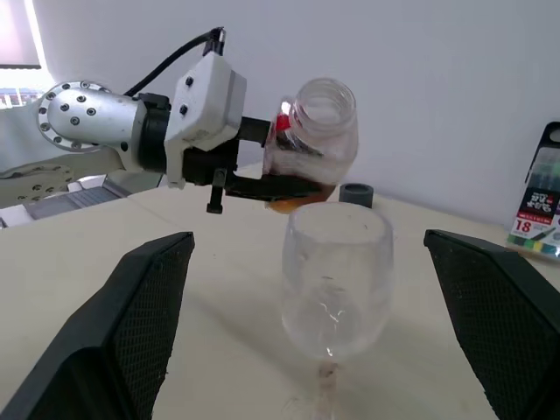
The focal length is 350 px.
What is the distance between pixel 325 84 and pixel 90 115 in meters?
0.156

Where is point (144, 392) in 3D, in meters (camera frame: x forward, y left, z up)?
(0.068, 0.026, -0.036)

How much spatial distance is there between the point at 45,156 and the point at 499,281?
0.256 m

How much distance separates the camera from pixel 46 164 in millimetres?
229

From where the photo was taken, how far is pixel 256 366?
1.014 ft

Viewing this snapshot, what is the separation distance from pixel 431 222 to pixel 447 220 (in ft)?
0.098

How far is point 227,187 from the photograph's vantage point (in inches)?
9.73

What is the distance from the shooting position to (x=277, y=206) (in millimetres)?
266

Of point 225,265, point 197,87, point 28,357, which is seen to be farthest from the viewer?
point 225,265

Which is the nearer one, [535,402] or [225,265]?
[535,402]

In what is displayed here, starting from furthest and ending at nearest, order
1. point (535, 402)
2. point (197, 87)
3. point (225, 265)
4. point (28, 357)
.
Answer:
1. point (225, 265)
2. point (28, 357)
3. point (197, 87)
4. point (535, 402)

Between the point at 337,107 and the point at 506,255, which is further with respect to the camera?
the point at 337,107

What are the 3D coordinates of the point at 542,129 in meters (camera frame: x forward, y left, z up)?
(0.504, -0.393, 0.119)

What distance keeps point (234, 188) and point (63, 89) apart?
135mm

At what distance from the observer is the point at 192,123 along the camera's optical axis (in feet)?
0.622

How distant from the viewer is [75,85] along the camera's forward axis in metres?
0.239

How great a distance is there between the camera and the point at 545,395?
6.3 cm

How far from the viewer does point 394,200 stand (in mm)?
671

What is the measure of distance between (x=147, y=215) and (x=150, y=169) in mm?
395

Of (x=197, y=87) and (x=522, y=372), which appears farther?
(x=197, y=87)

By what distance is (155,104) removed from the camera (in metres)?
0.242

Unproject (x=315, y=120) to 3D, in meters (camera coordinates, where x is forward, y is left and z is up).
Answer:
(0.207, -0.024, 0.053)
